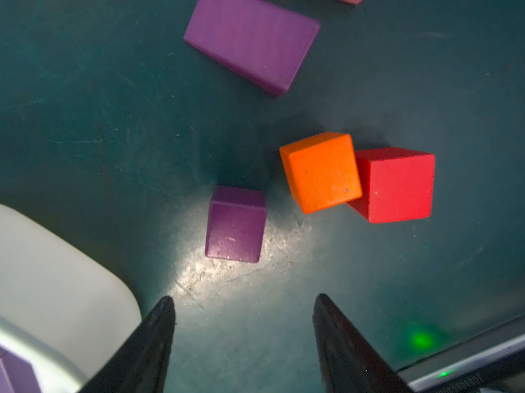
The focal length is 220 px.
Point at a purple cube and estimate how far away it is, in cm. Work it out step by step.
Position in the image: (236, 225)
Opposite edges: (208, 220), (264, 227)
Span in pixels = √((264 − 208)² + (227 − 220)²) = 56 px
True span ≈ 2.8 cm
Depth = focal length × true span / span in pixels = 220 × 2.8 / 56 = 11.0 cm
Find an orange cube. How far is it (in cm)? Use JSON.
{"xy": [321, 172], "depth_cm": 10.4}
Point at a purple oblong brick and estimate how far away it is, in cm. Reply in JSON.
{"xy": [251, 45], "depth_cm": 10.4}
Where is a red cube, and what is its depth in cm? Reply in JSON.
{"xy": [395, 184], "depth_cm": 10.4}
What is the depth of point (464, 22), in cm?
11.5
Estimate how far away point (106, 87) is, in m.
0.124
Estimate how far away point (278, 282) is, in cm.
15.0
